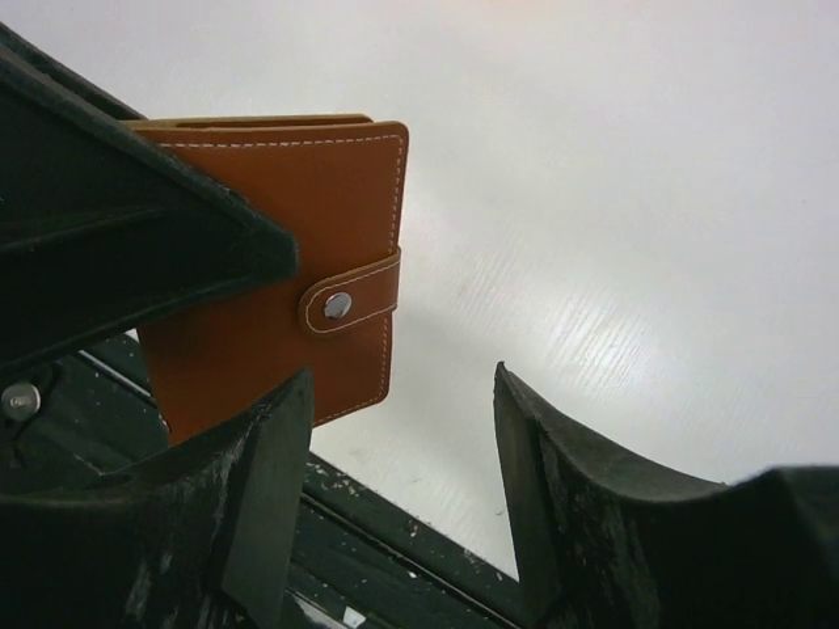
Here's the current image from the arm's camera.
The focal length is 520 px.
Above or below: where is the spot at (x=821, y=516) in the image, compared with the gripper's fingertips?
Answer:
In the image, the spot at (x=821, y=516) is below the gripper's fingertips.
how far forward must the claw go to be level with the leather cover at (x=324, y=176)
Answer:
The leather cover at (x=324, y=176): 0.036 m.
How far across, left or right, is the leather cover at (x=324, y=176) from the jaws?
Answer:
Maybe 0.020 m left.
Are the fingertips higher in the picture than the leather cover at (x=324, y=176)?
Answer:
No.
